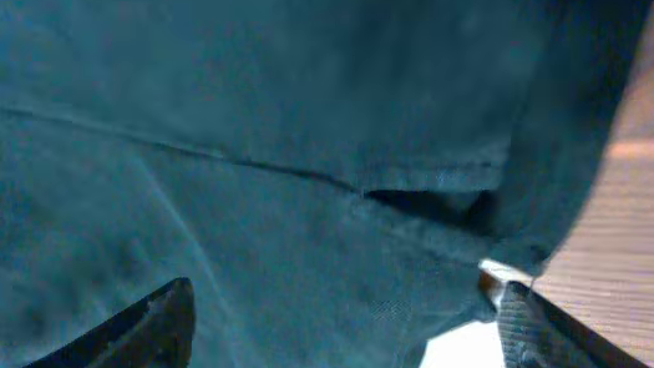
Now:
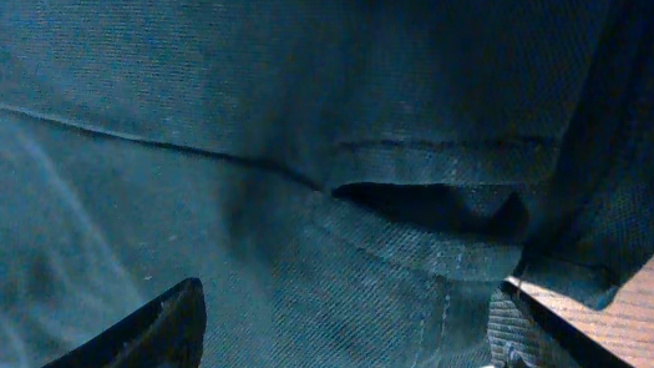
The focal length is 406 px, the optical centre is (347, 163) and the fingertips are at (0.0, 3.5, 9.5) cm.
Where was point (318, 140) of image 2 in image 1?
[356, 161]
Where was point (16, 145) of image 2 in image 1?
[122, 160]
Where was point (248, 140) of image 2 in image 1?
[307, 160]
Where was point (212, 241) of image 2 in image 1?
[275, 228]
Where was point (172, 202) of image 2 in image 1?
[246, 201]
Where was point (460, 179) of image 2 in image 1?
[444, 188]
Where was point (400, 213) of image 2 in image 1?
[407, 209]
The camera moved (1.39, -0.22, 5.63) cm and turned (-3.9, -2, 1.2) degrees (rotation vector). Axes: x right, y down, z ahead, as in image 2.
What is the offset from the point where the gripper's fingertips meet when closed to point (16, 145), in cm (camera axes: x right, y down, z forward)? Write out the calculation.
Same point in image 1: (122, 160)
Lens distortion: small
Without the rotation = (122, 160) rotated by (3.9, 2, -1.2) degrees = (139, 137)
Parallax in x = 139 - 16 = 123 px
Pixels from centre = 139 - 347 = -208 px
Depth = (focal length * move right - pixels from centre * move ahead) / parallax = (406 * 1.39 - (-208) * 5.63) / 123 = (564.34 - (-1171.04)) / 123 = 1735.38 / 123 = 14.1 cm
Right of the camera ≈ -11.7 cm
Down from the camera ≈ -0.7 cm
Offset = (right, down, depth) - fingertips = (-11.7, -0.7, 14.1) - (0.0, 3.5, 9.5) = (-11.7, -4.2, 4.6) cm
Would the fingertips close on that exact spot? no
